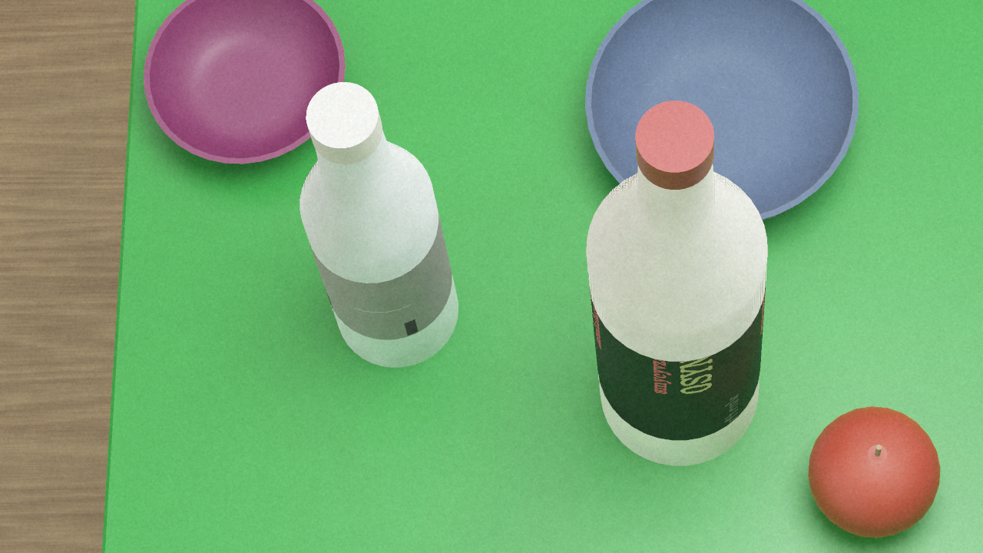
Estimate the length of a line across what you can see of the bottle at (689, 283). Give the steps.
True span: about 7.3 cm
Opposite edges: (589, 283), (765, 283)
Apparent span = 765 - 589 = 176 px
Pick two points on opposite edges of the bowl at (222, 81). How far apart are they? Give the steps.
True span: about 10.0 cm
Opposite edges: (143, 81), (343, 81)
Apparent span = 343 - 143 = 200 px
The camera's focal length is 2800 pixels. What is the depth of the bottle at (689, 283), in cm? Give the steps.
Distance from the camera = focal length * true span / apparent span = 2800 * 7.3 / 176 = 116.1 cm
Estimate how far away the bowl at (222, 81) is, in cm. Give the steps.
Distance from the camera = focal length * true span / apparent span = 2800 * 10.0 / 200 = 140.0 cm
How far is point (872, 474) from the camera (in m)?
1.27
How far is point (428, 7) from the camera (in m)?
1.43
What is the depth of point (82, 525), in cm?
226.1
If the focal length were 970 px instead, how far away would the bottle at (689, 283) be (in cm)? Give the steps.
Distance from the camera = focal length * true span / apparent span = 970 * 7.3 / 176 = 40.2 cm
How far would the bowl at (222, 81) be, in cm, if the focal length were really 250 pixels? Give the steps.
Distance from the camera = focal length * true span / apparent span = 250 * 10.0 / 200 = 12.5 cm
